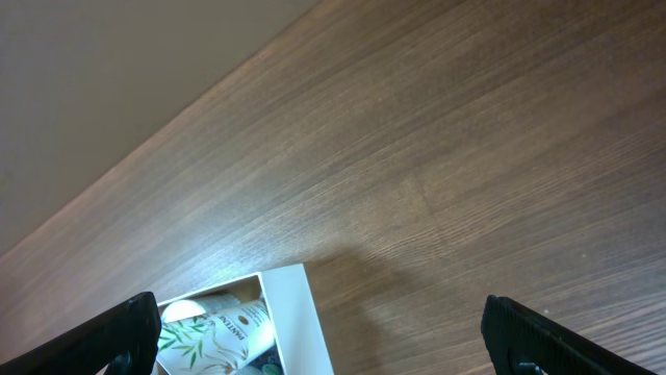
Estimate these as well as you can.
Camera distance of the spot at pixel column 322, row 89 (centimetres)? Approximately 47.1 cm.
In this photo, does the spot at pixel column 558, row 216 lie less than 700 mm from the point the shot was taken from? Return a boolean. True
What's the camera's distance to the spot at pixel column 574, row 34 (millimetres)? About 364 mm from the camera.
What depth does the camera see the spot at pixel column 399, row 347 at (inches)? Approximately 15.4 in.
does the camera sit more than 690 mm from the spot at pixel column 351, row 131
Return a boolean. False
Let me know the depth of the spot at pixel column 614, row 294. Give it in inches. I'd say 12.8 in.
